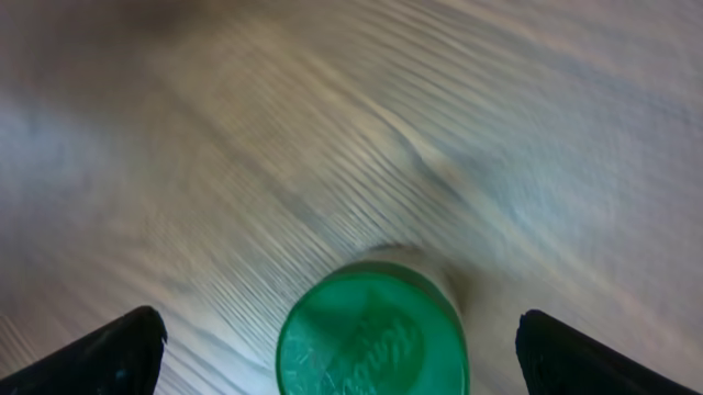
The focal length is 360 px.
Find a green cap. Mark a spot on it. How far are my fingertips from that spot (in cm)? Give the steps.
Where the fingertips would meet: at (347, 326), depth: about 9.5 cm
Green cap: at (371, 341), depth: about 11.3 cm
Forward = object depth - fingertip depth = 11.3 - 9.5 = 1.8 cm
Right of the fingertips: about 0.8 cm
Down from the fingertips: about 1.2 cm
Total distance = sqrt(forward^2 + right^2 + down^2) = sqrt(1.8^2 + 0.8^2 + 1.2^2) = 2.3 cm
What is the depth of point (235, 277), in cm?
22.3
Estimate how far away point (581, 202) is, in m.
0.180
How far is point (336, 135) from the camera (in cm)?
21.2
